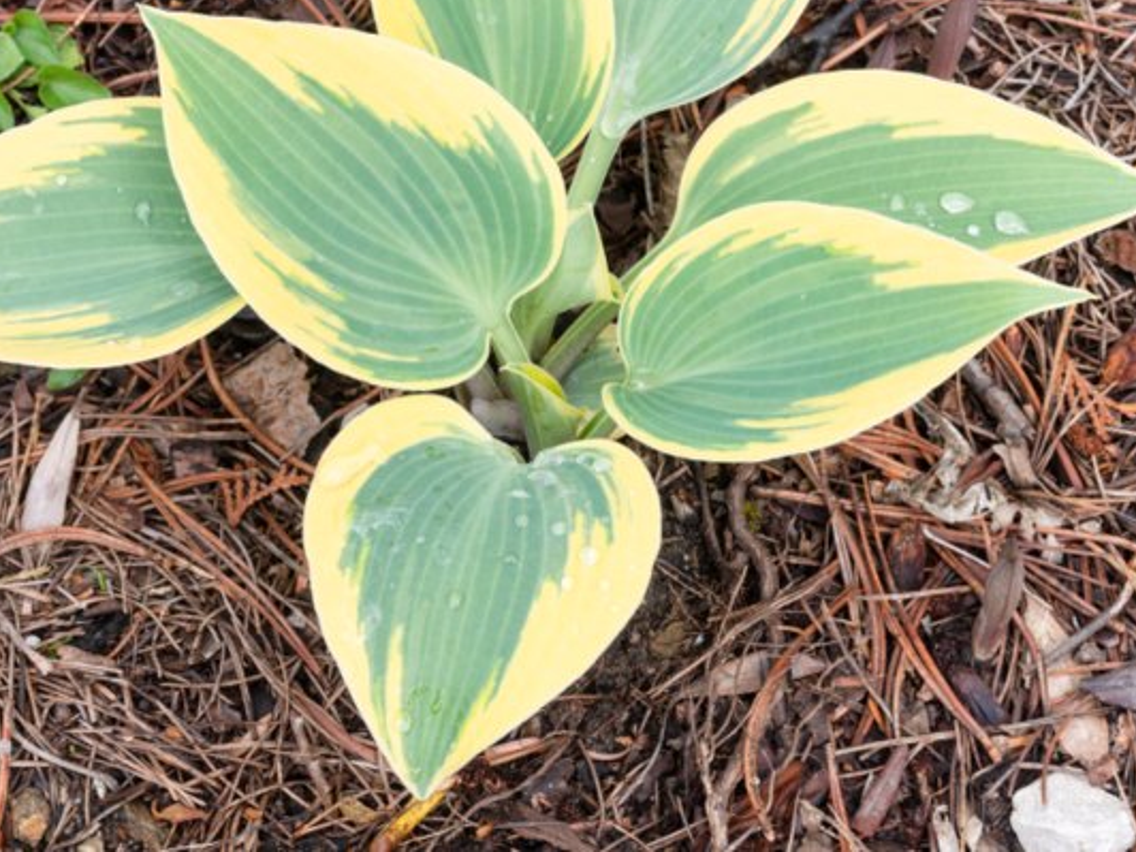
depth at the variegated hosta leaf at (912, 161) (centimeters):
59
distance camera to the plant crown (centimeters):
57
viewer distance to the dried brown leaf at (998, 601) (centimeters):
64
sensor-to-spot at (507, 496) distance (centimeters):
55
